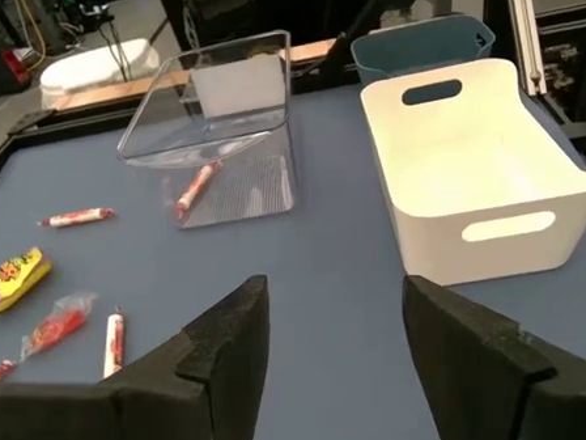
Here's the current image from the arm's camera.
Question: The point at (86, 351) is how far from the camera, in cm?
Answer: 34.6cm.

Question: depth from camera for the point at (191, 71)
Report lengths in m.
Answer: Its depth is about 0.535m.

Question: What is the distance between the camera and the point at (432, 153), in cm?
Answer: It's roughly 42.9cm from the lens.

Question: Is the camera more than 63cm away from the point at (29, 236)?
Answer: no

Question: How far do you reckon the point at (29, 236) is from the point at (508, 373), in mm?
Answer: My estimate is 544mm.

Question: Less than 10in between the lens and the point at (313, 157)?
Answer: no

